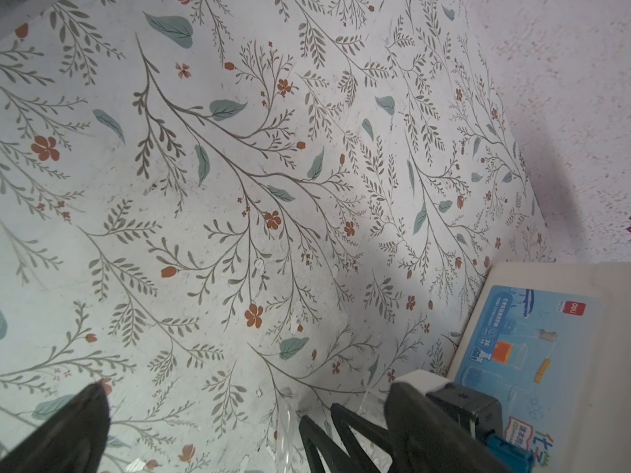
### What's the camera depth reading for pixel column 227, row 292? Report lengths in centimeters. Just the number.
22.3

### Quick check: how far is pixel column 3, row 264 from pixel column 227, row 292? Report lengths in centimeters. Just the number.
13.9

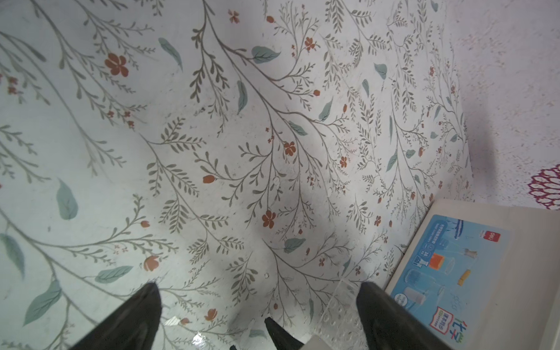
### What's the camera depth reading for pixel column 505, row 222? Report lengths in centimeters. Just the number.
35.6

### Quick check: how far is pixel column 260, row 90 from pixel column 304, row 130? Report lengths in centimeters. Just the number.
6.7

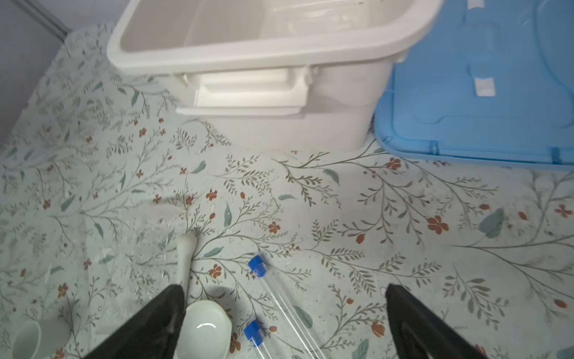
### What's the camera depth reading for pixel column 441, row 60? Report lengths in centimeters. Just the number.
28.1

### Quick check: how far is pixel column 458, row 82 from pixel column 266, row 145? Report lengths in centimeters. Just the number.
25.5

